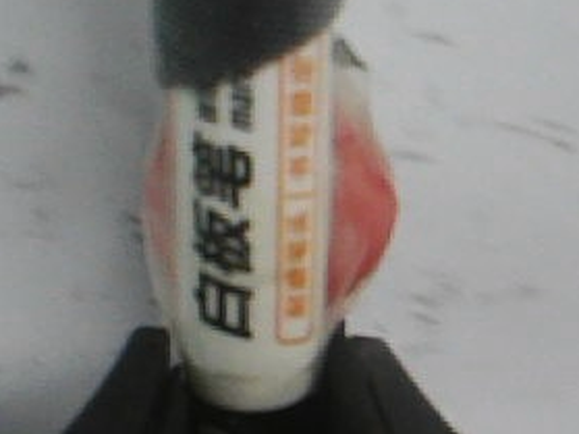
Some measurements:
How far does the point at (x=98, y=320) lie from the point of view of this shot? [centimeters]
approximately 16.0 cm
Of the point at (x=100, y=349) and the point at (x=544, y=1), which one is farther from the camera?
the point at (x=100, y=349)
is the camera less than 7 cm away from the point at (x=90, y=175)
no
Report the depth value at the point at (x=104, y=312). [centimeters]
approximately 15.9 cm
